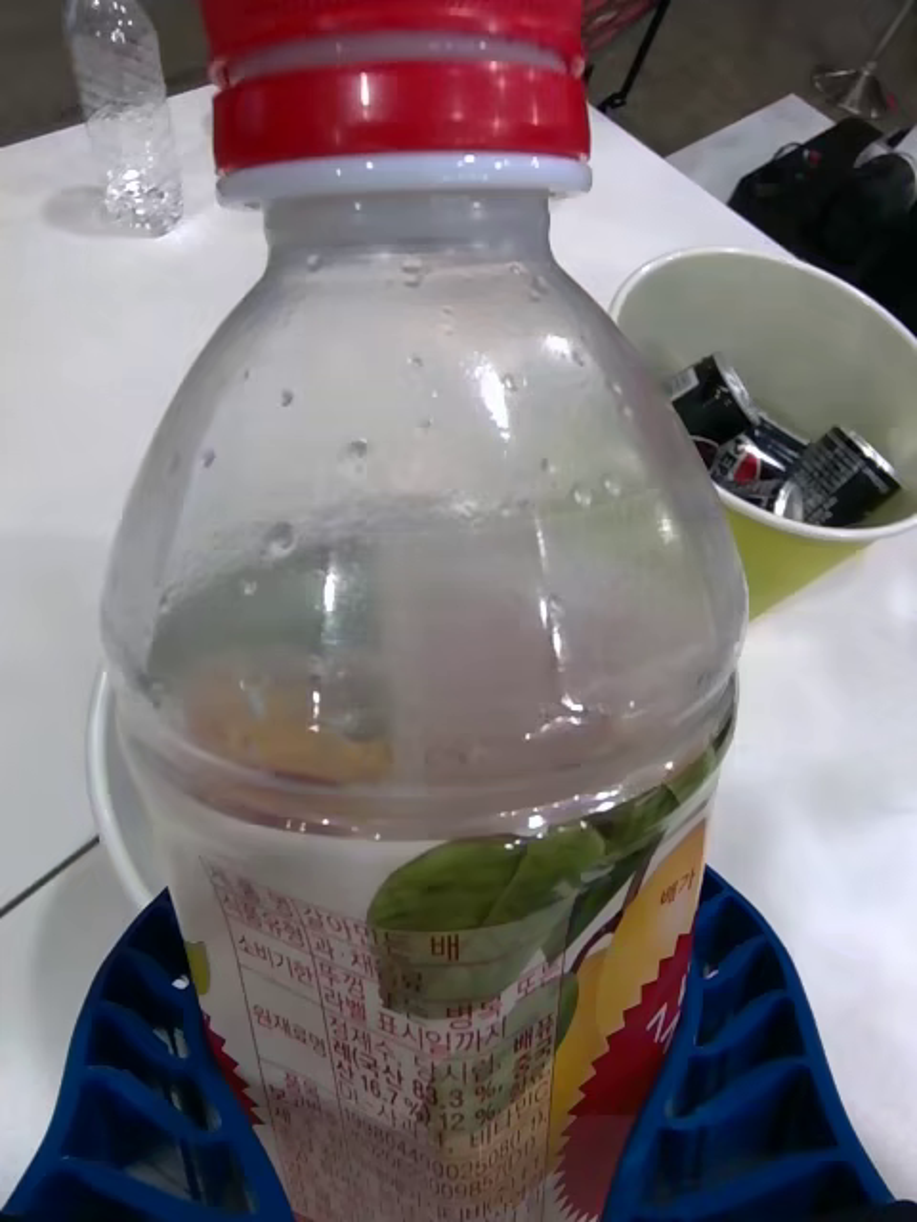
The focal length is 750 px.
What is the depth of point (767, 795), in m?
0.54
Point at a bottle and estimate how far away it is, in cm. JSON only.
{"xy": [115, 58], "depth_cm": 58.3}
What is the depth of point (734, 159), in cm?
174.8
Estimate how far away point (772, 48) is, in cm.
262.6
